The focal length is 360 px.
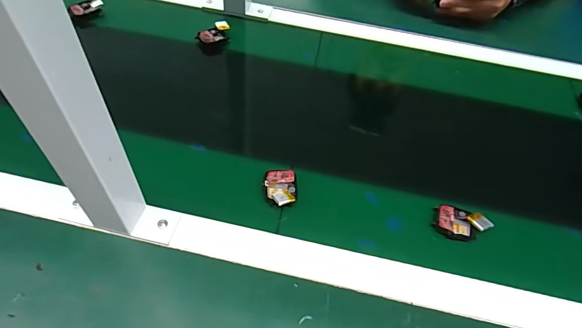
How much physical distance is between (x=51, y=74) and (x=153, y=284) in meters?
0.200

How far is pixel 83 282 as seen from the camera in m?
0.328

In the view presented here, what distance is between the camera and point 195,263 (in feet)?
1.160

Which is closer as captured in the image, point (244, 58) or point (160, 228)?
point (160, 228)

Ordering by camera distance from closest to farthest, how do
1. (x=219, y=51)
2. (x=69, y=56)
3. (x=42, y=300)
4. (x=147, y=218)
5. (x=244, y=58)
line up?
(x=69, y=56) → (x=42, y=300) → (x=147, y=218) → (x=219, y=51) → (x=244, y=58)

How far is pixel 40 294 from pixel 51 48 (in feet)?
0.751

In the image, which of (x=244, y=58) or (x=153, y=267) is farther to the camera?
(x=244, y=58)

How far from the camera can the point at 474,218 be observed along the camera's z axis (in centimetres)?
40.7

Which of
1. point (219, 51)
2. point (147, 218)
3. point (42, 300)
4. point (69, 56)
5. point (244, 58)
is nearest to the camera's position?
point (69, 56)

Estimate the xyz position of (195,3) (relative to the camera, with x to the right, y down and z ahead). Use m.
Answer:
(-0.168, -0.275, 0.647)

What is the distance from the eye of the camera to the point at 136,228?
366 mm

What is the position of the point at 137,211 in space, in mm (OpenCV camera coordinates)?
(-161, 51, 372)

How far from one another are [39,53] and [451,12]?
0.683 metres

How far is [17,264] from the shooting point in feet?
1.091

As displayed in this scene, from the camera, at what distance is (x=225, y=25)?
0.593 m

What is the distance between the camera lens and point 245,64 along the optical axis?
0.726 meters

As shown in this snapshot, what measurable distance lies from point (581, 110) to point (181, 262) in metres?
0.615

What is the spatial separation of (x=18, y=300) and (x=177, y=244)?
0.472 feet

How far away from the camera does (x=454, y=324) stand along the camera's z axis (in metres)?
0.337

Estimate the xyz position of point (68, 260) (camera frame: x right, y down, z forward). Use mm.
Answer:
(-215, 94, 340)

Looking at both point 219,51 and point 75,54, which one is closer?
point 75,54

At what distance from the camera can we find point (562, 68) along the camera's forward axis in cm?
71.8

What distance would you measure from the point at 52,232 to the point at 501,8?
0.769m
